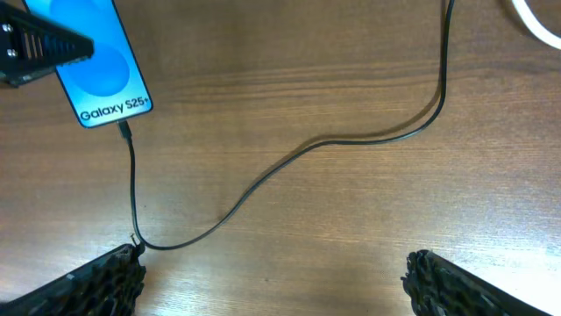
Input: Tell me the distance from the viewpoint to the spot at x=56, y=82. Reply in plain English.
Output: It's about 47.6 cm away.
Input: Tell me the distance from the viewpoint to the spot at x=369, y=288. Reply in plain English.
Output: It's about 32.8 cm away.
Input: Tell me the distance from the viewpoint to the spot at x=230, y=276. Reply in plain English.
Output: It's about 37.8 cm away.
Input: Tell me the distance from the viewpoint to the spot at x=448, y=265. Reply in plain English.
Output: It's about 7.8 cm away.
